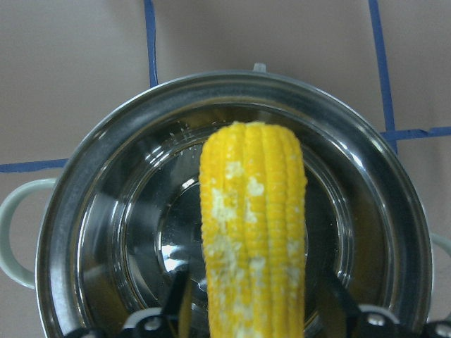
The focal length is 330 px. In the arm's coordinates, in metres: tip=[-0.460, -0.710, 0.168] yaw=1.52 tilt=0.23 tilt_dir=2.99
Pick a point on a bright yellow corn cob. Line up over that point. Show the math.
Bright yellow corn cob: at (254, 233)
Where the gripper would land: (252, 287)
Error right in the image ~ 0.002 m
Error up in the image ~ 0.026 m
Image right, in the arm's axes = (cos(yaw), sin(yaw)) = (cos(1.52), sin(1.52)) = (0.051, 0.999)
Image up, in the arm's axes = (-sin(yaw), cos(yaw)) = (-0.999, 0.051)
Move = error right * image right + error up * image up = 0.002 * (0.051, 0.999) + 0.026 * (-0.999, 0.051) = (-0.026, 0.003) m
Goal = tip + move = (-0.460, -0.710) + (-0.026, 0.003) = (-0.486, -0.707) m
Distance to move = sqrt((-0.026)**2 + 0.003**2) = 0.026 m
Lined up to begin with (within 0.02 m)? 0.026 >= 0.02, so no
